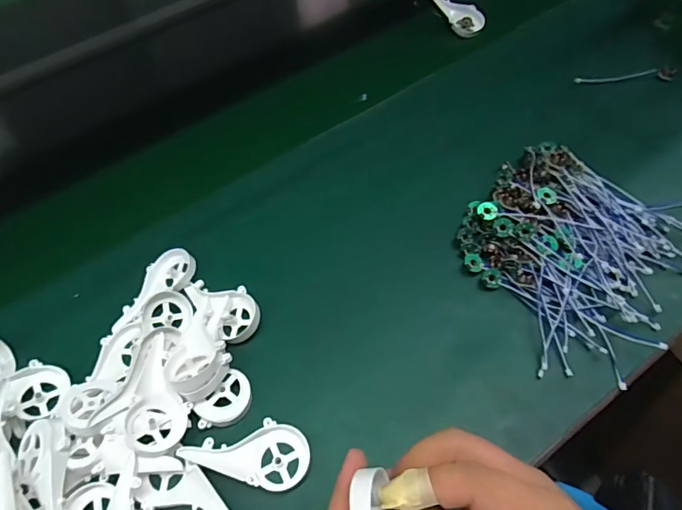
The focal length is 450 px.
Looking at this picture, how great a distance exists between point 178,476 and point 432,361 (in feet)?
0.720

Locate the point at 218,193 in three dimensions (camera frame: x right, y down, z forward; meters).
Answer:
(-0.141, -0.071, 0.508)

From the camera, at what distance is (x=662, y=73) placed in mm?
564

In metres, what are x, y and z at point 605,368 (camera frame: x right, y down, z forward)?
(0.209, 0.090, 0.370)

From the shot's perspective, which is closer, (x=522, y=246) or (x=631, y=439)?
(x=522, y=246)

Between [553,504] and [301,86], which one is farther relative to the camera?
[301,86]

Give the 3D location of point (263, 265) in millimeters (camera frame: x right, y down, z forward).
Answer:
(-76, 10, 435)

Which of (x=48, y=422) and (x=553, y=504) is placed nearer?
(x=553, y=504)

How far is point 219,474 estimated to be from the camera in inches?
12.82

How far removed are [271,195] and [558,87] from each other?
37.2cm

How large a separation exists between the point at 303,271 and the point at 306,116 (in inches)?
9.89

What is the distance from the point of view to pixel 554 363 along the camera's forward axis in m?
0.372

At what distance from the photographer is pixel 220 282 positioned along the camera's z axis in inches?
16.67

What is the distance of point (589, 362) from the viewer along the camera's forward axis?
37.3 cm

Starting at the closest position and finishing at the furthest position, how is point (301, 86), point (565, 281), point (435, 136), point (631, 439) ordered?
1. point (565, 281)
2. point (435, 136)
3. point (301, 86)
4. point (631, 439)

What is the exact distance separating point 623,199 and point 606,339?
0.144 meters

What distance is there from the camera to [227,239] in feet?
1.540

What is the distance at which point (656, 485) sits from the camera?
0.254 meters

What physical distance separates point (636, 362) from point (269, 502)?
0.301 metres

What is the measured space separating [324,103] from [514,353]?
39.8cm

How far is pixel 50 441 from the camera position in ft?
1.043

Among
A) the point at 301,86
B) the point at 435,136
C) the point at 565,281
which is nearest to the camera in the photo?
the point at 565,281

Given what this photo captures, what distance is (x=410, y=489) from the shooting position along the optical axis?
0.729 ft
